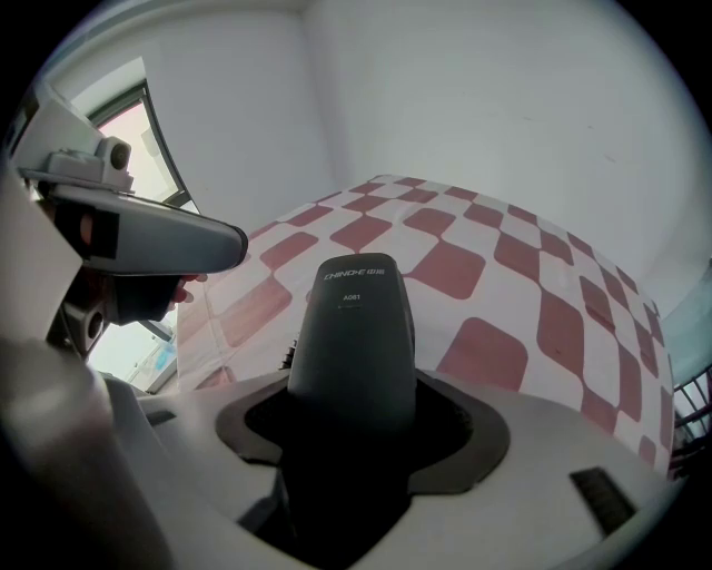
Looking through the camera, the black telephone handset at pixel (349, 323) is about 8 centimetres away.
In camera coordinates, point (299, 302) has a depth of 17 centimetres.
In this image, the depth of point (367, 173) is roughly 108 centimetres.
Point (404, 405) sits 6 centimetres from the camera.
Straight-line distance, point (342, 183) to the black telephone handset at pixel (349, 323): 152 centimetres.
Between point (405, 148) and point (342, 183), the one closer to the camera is point (405, 148).
